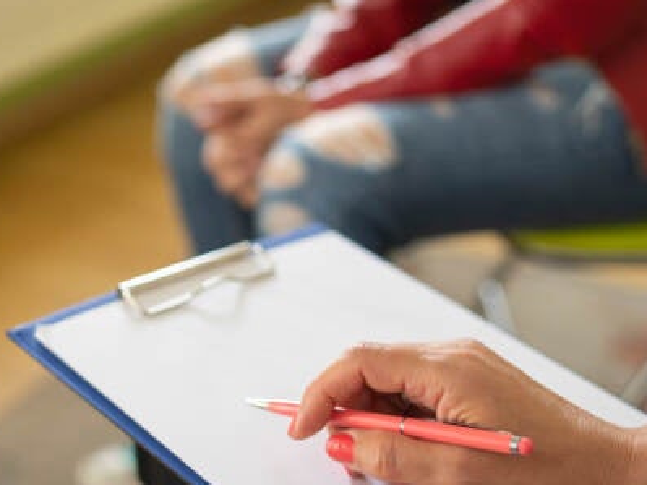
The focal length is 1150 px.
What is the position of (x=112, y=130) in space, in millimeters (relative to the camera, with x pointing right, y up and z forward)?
(-478, 254, 2581)

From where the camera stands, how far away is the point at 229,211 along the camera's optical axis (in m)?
1.28

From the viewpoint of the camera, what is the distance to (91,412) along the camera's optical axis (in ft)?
5.53

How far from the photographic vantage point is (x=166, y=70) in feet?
9.60

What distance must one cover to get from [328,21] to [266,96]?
0.75 ft

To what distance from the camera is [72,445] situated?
1618mm

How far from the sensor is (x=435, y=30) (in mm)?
1178

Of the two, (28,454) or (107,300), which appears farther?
(28,454)

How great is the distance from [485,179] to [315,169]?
16 centimetres

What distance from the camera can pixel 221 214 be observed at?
1281 mm

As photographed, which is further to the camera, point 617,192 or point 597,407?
point 617,192

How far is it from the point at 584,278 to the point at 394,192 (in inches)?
43.2

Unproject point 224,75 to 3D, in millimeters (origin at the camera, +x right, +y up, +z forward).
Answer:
(-115, 193, 1325)

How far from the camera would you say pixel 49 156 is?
246 centimetres

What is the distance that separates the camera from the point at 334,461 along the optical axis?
61 cm

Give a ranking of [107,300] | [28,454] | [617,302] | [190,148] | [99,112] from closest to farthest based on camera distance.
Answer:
[107,300], [190,148], [28,454], [617,302], [99,112]

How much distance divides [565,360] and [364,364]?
51.2 inches

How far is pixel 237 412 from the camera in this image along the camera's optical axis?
2.08ft

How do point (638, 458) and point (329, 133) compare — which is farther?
point (329, 133)

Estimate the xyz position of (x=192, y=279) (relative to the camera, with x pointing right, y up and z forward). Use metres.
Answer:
(-0.08, -0.02, 0.73)

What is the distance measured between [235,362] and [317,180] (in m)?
0.42

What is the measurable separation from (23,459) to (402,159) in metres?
0.80

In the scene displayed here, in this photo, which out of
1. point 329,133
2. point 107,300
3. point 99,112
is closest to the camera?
point 107,300
